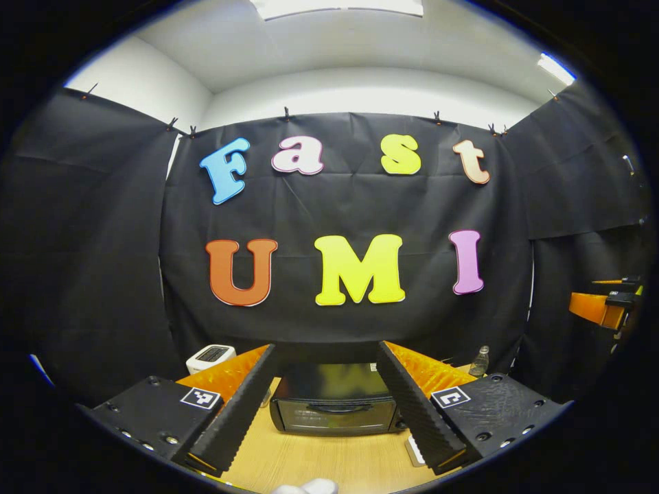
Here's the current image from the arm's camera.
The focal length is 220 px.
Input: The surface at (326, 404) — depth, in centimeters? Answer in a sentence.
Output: The surface at (326, 404) has a depth from the camera of 32.4 cm.
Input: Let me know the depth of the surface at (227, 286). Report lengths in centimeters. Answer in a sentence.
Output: The surface at (227, 286) sits 74.6 cm from the camera.
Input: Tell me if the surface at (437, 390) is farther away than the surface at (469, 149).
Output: No.
